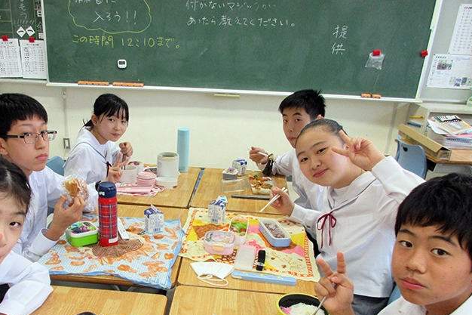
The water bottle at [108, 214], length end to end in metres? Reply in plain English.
I'd say 0.19 m.

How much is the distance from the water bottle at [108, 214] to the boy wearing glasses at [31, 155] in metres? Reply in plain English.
0.37 m or so.

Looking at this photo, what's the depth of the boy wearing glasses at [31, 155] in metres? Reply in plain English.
The camera is 1.60 m from the boy wearing glasses at [31, 155].

